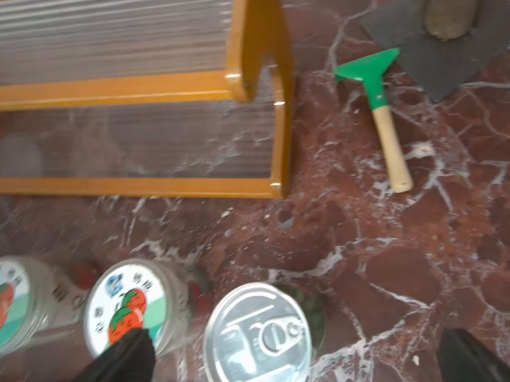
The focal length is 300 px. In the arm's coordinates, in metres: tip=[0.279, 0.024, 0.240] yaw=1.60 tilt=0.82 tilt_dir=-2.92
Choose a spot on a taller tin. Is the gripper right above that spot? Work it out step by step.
Taller tin: pixel (257, 346)
Where the gripper would land: (341, 298)
Offset right in the picture ≈ -0.052 m
Offset up in the picture ≈ -0.024 m
Picture right, in the arm's axes = (cos(yaw), sin(yaw)) = (cos(1.60), sin(1.60)) = (-0.029, 1.000)
Picture up, in the arm's axes = (-sin(yaw), cos(yaw)) = (-1.000, -0.029)
Move = offset right × picture right + offset up × picture up = -0.052 × (-0.029, 1.000) + (-0.024) × (-1.000, -0.029) = (0.026, -0.051) m
Goal = tip + move = (0.279, 0.024) + (0.026, -0.051) = (0.305, -0.027) m
Length of the move = √(0.026² + (-0.051)²) = 0.057 m
Lined up (within 0.02 m)? 0.057 ≥ 0.02, so no
